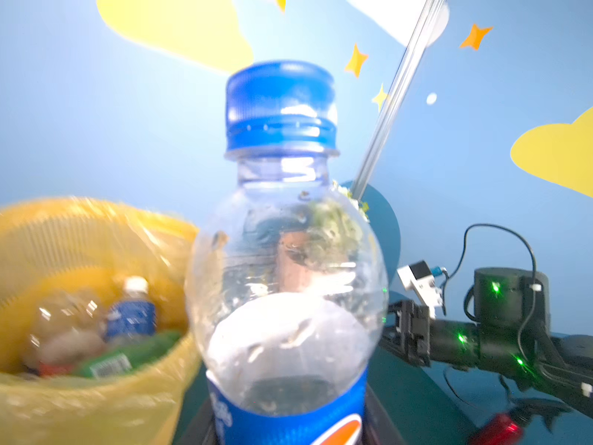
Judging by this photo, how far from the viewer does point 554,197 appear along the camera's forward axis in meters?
0.56

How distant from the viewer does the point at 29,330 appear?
0.29 m

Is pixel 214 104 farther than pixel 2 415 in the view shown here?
Yes

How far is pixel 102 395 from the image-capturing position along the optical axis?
156mm

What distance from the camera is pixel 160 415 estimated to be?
0.19 meters

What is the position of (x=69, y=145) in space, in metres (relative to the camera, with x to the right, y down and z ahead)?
(-0.389, -0.122, 0.418)

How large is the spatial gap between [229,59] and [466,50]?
0.57m

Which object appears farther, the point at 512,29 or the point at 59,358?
the point at 512,29

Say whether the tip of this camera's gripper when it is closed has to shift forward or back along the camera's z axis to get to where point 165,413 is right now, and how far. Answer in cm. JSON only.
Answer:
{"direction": "forward", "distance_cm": 10.1}

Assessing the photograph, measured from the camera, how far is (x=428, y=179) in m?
0.72

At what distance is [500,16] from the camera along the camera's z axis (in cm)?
61.5

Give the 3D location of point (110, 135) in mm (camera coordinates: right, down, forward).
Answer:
(-333, -145, 443)

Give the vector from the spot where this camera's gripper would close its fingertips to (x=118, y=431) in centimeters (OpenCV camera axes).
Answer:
(-13.1, 9.1, 8.3)

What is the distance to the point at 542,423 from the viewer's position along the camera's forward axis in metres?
0.49

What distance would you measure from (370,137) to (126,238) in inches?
28.47

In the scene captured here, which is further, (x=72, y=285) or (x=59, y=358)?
(x=72, y=285)

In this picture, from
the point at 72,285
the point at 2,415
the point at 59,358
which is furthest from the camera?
the point at 72,285

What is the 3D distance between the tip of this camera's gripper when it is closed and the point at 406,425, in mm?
601

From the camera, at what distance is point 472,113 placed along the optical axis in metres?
0.65

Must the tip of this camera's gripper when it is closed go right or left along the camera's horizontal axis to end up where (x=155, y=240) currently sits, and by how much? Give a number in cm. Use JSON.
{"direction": "left", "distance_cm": 19.1}

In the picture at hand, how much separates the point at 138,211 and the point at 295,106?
1.076 feet

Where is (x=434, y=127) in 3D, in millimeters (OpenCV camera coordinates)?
(370, -234, 708)

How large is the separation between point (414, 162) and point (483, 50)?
0.863ft

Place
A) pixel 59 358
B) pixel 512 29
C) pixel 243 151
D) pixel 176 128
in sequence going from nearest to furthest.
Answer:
pixel 243 151, pixel 59 358, pixel 176 128, pixel 512 29

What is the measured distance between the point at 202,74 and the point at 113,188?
0.888ft

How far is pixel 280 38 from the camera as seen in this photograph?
522 mm

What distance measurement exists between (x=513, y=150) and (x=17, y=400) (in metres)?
0.85
